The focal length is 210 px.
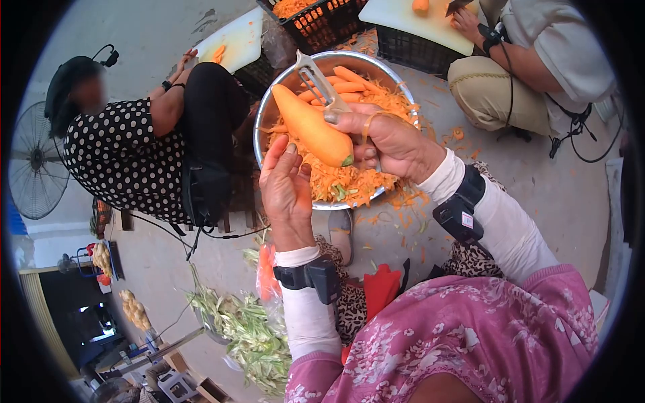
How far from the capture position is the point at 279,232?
0.860ft

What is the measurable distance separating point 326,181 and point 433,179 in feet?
1.340

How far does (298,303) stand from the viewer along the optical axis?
27.2 centimetres

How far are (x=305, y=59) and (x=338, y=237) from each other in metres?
0.597

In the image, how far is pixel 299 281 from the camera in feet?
0.882

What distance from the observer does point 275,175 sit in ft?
0.855

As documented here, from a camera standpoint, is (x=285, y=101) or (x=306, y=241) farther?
(x=306, y=241)

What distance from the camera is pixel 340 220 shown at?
70.7 centimetres

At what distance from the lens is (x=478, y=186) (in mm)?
189

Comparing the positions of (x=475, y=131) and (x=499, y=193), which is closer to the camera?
(x=499, y=193)

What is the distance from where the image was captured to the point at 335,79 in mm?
688

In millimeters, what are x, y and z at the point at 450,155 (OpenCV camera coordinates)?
(140, -45, 194)

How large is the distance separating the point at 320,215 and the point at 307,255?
0.519 metres

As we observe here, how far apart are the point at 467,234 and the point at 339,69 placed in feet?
2.247

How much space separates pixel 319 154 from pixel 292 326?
0.258 meters

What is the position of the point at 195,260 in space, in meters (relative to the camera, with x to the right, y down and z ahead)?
(-0.765, 0.384, 1.013)

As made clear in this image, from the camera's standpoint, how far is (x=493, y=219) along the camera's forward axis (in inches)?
7.39

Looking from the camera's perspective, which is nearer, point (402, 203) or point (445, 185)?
point (445, 185)

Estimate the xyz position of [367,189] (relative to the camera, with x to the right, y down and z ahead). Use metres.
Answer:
(0.126, -0.021, 0.583)

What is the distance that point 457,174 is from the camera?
19.6cm

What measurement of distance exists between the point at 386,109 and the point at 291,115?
469 mm
